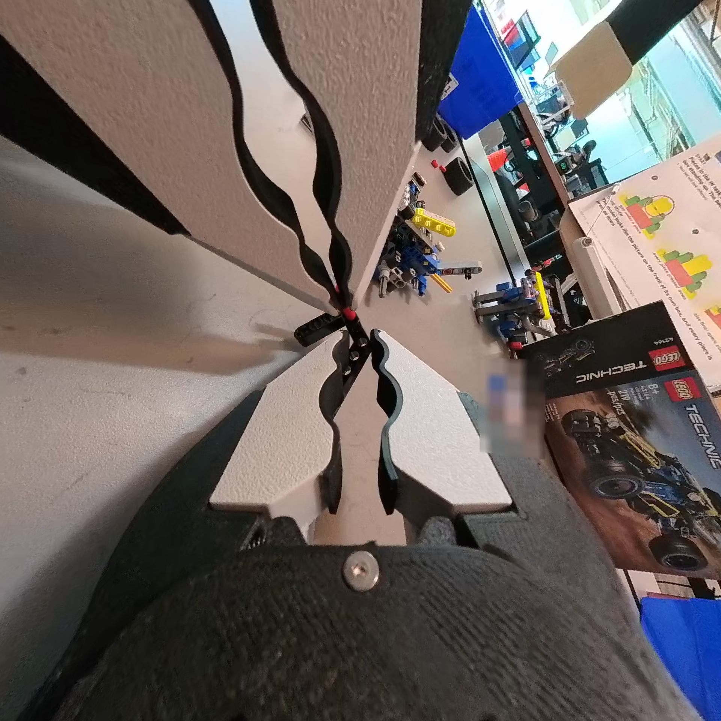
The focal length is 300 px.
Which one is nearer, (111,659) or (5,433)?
(111,659)

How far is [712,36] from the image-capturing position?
462.4cm

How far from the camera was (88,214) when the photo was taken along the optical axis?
0.358 ft

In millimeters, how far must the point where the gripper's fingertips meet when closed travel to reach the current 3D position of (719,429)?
344

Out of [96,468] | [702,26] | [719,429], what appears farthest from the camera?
[702,26]

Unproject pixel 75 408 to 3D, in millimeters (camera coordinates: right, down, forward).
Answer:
(-86, 15, 91)

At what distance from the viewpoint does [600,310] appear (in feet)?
1.266

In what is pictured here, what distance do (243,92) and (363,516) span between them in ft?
0.847

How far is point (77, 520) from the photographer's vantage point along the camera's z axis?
0.276 ft

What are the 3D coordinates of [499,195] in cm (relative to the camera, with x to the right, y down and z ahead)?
(29.8, -35.3, 64.7)

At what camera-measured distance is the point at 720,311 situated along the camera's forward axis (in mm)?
352

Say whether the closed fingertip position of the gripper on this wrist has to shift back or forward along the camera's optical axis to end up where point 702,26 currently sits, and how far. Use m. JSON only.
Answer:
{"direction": "forward", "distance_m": 4.497}

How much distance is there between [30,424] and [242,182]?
0.089 meters

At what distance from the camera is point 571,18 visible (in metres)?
4.298

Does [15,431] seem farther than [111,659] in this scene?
Yes

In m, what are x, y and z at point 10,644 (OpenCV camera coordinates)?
(-0.082, 0.066, 0.071)

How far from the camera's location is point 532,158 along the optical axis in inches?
65.07

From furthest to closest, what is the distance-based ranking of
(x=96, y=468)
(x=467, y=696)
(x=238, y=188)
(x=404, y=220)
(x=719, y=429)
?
(x=719, y=429), (x=404, y=220), (x=96, y=468), (x=238, y=188), (x=467, y=696)

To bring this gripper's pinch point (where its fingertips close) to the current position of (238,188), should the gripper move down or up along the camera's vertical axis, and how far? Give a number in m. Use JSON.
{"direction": "up", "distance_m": 0.022}

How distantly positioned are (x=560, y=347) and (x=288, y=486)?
14.62 inches

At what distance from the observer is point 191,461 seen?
0.236 ft

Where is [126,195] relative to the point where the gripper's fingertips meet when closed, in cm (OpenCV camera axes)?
(-4.6, -1.8, -9.3)

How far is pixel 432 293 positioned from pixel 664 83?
7.558 meters

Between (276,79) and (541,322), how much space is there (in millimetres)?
342

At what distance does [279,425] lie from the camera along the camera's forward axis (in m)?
0.082

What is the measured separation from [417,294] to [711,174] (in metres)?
0.435

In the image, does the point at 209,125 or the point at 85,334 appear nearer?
the point at 209,125
